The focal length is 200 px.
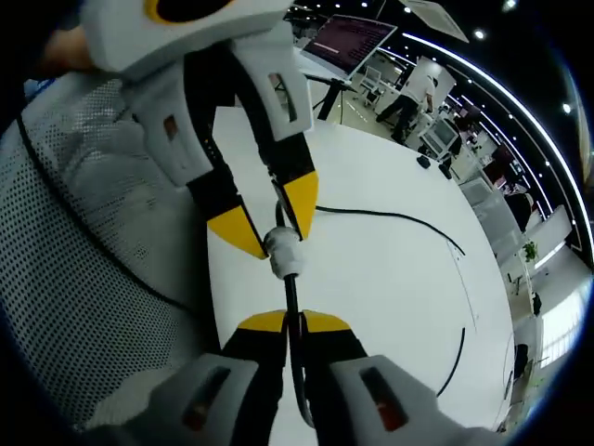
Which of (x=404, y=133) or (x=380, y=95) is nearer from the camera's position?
(x=404, y=133)

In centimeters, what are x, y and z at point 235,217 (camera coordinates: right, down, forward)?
(-3.1, -0.4, 9.6)

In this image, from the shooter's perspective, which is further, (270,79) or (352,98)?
(352,98)

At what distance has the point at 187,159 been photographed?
74 mm

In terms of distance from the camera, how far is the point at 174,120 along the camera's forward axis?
63 mm

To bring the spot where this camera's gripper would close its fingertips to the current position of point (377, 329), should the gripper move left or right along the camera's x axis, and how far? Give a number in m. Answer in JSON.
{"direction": "right", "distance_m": 0.112}

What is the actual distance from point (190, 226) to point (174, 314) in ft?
0.386

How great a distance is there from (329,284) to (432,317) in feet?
0.771

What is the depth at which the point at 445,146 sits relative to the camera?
201.1 centimetres

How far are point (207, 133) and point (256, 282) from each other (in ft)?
0.599

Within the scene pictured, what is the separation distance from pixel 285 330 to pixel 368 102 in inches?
205.03

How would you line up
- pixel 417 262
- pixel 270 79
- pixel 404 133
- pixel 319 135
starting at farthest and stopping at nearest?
pixel 404 133 → pixel 319 135 → pixel 417 262 → pixel 270 79

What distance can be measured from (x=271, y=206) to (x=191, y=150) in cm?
22.0

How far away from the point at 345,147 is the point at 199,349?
0.524 meters

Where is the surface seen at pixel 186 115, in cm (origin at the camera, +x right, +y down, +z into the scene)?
(-4.7, -4.6, 6.4)

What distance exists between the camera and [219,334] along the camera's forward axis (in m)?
0.174

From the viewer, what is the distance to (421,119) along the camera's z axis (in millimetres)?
2661

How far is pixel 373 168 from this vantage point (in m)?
0.474

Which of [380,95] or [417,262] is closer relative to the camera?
[417,262]

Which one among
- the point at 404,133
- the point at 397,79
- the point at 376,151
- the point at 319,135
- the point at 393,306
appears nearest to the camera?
the point at 393,306

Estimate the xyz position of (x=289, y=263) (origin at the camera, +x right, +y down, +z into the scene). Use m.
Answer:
(-0.004, 0.021, 0.105)

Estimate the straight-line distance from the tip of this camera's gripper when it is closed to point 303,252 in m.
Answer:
0.145

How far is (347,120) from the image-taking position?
279.2 cm

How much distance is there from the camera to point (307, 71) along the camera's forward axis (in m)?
0.365

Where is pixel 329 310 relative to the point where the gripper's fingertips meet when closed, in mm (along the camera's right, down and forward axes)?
(37, 48, 107)

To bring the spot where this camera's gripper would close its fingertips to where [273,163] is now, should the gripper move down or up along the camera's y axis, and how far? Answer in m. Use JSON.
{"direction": "up", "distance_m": 0.092}

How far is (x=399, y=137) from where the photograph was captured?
3072 mm
